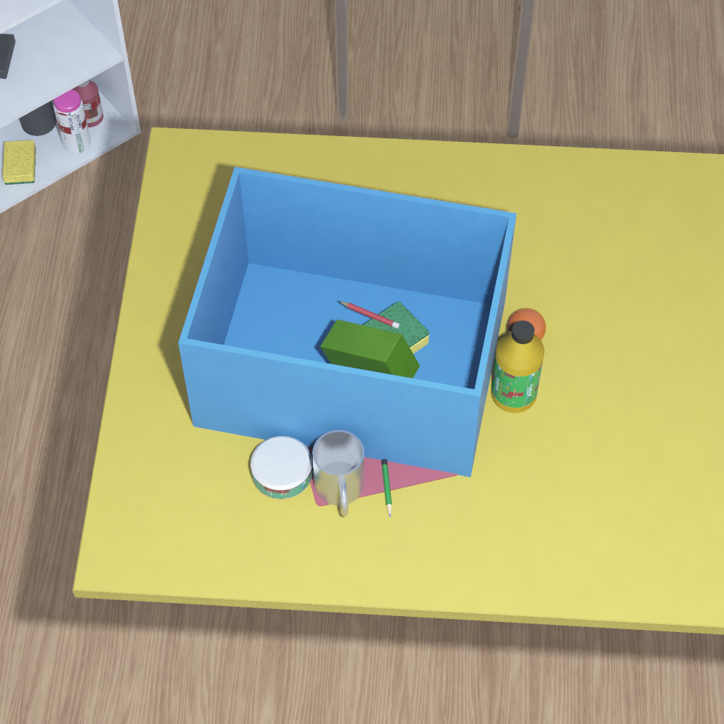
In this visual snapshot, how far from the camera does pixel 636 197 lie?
2529 mm

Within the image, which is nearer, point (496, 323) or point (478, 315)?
point (496, 323)

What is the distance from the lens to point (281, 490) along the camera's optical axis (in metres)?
2.221

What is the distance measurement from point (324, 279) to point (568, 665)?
94.9 cm

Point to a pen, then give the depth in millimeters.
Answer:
[371,314], 2365 millimeters

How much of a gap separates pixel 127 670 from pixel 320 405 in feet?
3.228

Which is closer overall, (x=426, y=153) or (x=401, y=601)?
(x=401, y=601)

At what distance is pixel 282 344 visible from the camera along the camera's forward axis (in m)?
2.382

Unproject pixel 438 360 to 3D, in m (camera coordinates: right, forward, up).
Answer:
(0.111, 2.367, 0.003)

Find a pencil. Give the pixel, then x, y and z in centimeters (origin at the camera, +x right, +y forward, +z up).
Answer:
(386, 485), at (3.5, 225.0, -17.1)

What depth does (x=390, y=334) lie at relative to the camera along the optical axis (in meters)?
2.229

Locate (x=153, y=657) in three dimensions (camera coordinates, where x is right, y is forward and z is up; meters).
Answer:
(-0.379, 2.961, -0.537)

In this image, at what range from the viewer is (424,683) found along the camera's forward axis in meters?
2.934

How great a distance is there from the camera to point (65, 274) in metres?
3.413

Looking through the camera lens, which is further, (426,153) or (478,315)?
(426,153)

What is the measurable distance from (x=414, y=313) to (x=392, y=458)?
0.828 feet

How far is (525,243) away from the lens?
2.482 m

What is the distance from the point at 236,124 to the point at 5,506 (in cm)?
103.6

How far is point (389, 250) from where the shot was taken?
2.357 meters
